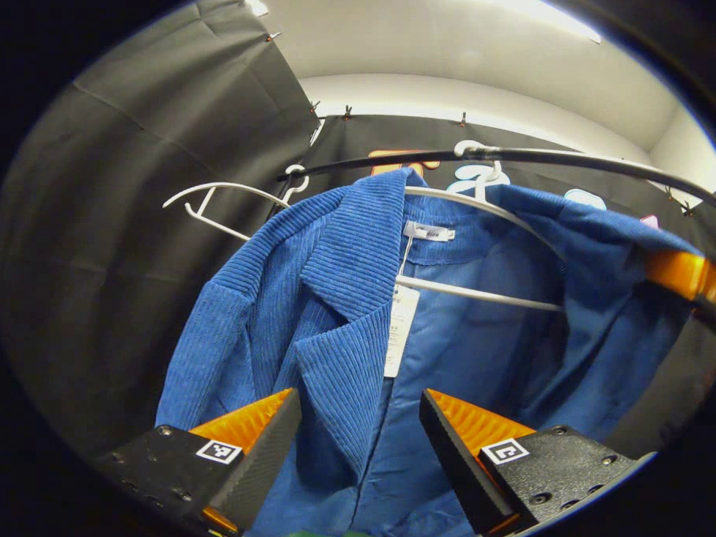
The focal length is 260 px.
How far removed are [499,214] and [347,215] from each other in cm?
13.9

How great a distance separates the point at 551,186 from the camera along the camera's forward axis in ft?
2.055

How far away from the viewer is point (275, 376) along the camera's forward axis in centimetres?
19.3

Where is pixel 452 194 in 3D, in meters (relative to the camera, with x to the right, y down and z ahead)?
(0.086, -0.076, 0.210)

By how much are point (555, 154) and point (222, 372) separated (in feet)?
1.271

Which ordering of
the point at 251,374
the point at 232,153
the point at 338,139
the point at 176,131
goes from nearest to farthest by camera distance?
the point at 251,374
the point at 176,131
the point at 232,153
the point at 338,139

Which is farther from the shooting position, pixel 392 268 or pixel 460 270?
pixel 460 270

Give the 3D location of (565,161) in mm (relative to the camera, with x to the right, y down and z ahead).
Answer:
(203, -121, 163)

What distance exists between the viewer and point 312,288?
0.597 ft

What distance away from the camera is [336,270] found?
0.183 meters

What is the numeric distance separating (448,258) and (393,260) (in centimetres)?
7.9

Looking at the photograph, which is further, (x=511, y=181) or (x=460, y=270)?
(x=511, y=181)

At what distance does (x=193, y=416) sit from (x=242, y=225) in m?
0.731

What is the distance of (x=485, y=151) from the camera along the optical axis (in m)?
0.220

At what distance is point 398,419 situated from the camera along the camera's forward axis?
20.5 cm

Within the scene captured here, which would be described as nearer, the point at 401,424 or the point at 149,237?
the point at 401,424

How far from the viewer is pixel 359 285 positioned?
0.181 meters

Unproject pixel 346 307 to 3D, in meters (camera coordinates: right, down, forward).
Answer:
(-0.009, 0.032, 0.179)

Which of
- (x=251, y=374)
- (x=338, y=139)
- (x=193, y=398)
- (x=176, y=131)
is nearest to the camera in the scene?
(x=193, y=398)

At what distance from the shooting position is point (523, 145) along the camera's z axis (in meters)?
0.713

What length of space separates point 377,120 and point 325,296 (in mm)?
1067

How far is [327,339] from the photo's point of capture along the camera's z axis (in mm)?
163

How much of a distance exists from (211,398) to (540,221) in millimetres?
345
